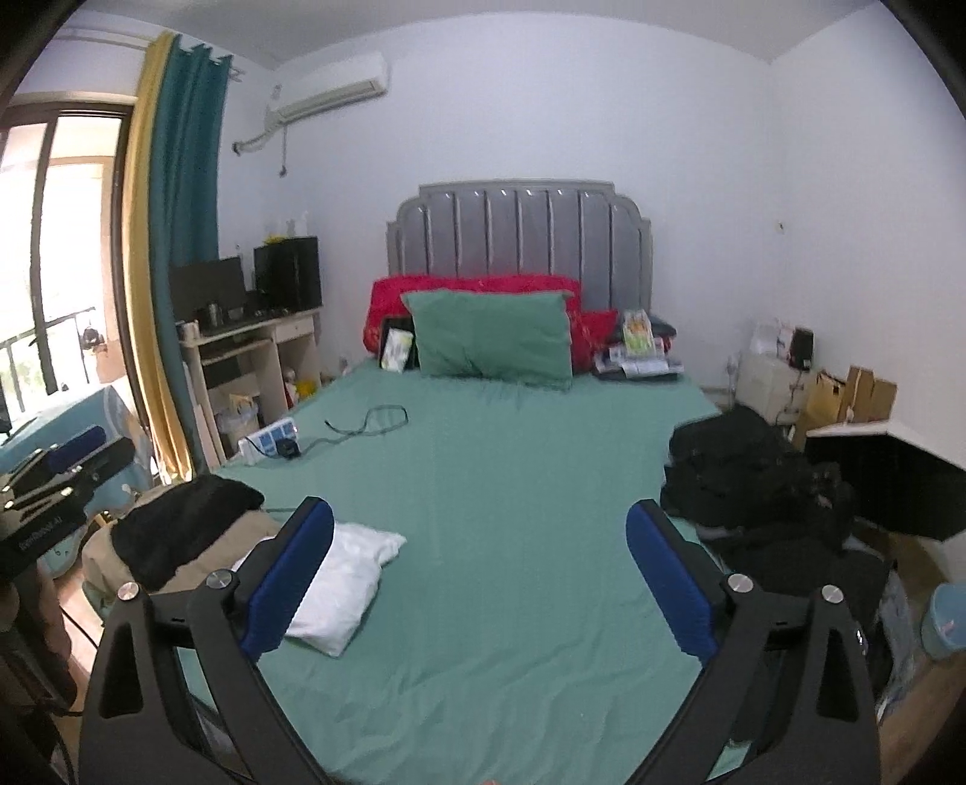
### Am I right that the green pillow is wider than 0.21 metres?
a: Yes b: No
a

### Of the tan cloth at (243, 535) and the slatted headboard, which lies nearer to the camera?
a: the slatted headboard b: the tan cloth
b

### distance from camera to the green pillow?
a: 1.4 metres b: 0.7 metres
a

